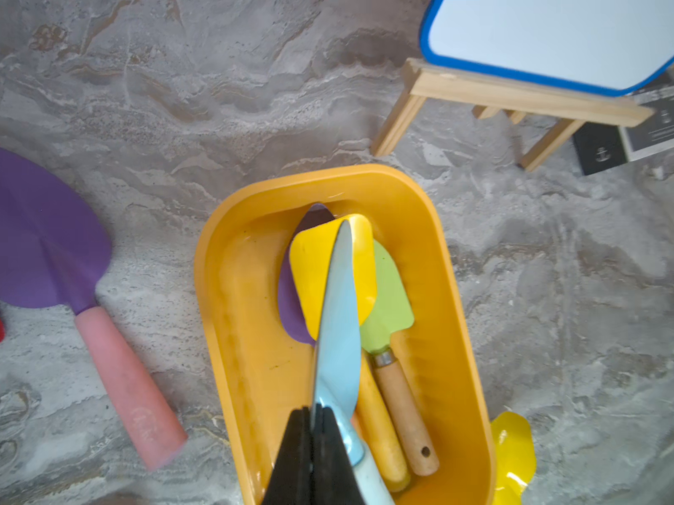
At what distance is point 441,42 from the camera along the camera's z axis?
0.591 feet

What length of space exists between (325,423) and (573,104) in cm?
27.7

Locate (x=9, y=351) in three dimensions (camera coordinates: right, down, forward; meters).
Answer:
(-0.206, 0.058, 0.157)

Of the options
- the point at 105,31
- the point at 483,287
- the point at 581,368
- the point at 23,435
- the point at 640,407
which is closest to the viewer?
the point at 23,435

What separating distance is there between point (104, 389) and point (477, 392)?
25.3 centimetres

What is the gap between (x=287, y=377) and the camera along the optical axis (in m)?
0.22

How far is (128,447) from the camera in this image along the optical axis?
176 millimetres

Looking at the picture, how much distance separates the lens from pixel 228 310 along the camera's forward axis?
0.20 metres

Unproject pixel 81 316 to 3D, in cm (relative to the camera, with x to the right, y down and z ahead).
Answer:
(-16.0, 3.8, 16.2)

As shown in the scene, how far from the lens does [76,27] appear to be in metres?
0.19

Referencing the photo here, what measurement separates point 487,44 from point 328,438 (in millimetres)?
222

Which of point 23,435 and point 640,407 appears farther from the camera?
point 640,407

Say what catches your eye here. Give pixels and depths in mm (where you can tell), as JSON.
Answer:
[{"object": "blue shovel", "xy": [338, 306]}, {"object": "yellow shovel", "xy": [308, 271], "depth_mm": 193}, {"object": "whiteboard", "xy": [570, 34], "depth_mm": 196}, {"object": "storage box", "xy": [242, 372], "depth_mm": 202}]

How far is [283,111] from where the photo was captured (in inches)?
9.39

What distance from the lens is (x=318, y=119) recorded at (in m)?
0.25

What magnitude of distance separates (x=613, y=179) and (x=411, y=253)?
34.0 cm

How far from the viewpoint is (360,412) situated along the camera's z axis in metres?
0.22

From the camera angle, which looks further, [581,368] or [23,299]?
[581,368]
